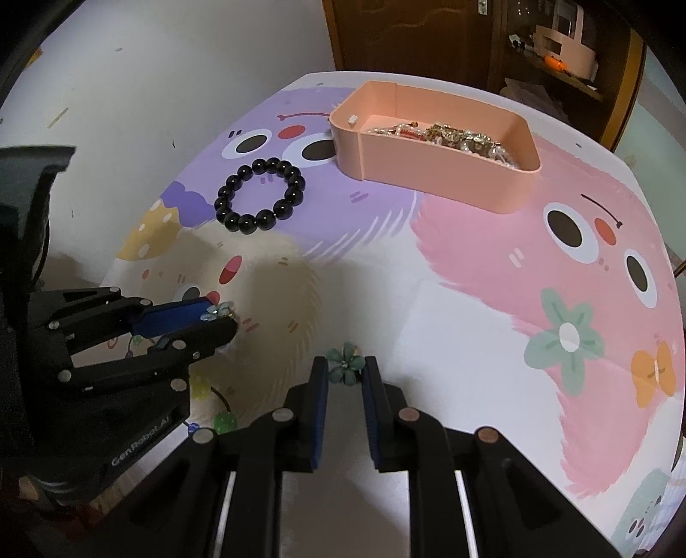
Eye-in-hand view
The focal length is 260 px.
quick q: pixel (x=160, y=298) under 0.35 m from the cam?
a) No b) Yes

b)

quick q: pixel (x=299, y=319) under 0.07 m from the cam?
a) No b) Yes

a)

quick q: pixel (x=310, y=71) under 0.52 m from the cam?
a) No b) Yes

a)

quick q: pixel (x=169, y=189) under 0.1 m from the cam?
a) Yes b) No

b)

